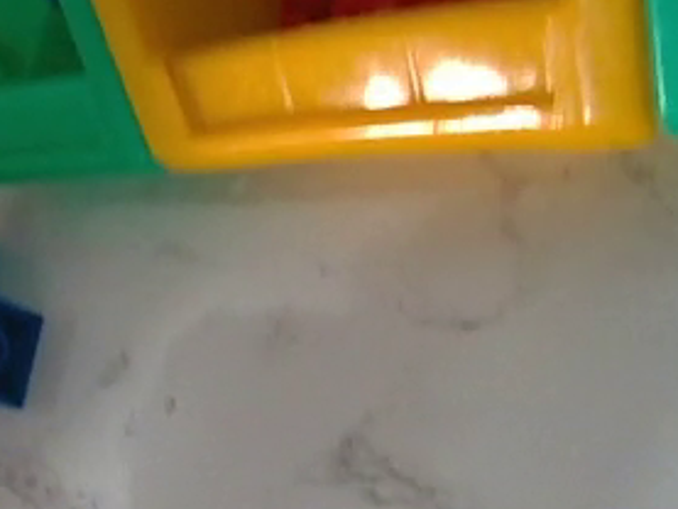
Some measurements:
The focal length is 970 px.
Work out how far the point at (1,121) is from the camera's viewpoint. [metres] 0.278 m.
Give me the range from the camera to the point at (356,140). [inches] 8.5 in.
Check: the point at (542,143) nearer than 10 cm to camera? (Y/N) N.
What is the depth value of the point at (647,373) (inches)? 7.8 in.
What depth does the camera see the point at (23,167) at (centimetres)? 28.2 cm.
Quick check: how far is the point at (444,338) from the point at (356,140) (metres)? 0.049 m.
